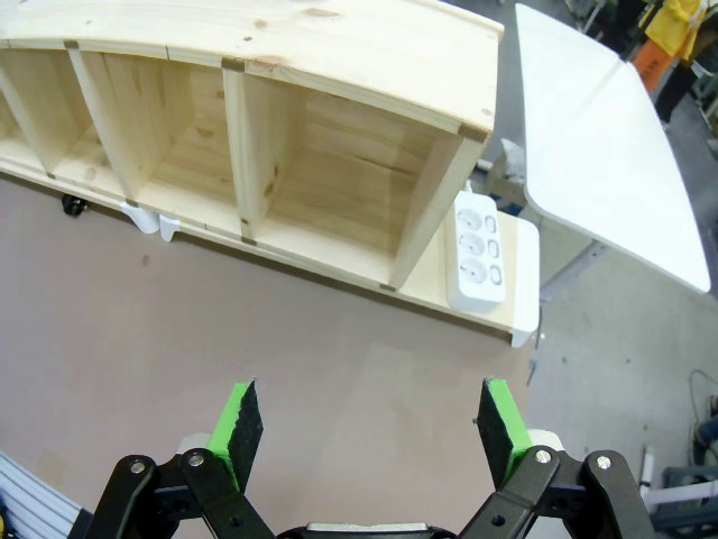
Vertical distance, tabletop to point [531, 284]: 49 mm
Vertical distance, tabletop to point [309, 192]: 69 mm
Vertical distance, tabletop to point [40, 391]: 0 mm
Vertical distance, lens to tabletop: 513 mm
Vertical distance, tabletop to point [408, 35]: 339 mm
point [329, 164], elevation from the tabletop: 71 mm
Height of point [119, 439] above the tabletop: 0 mm
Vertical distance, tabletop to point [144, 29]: 336 mm
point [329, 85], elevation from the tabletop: 327 mm
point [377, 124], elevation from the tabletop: 153 mm
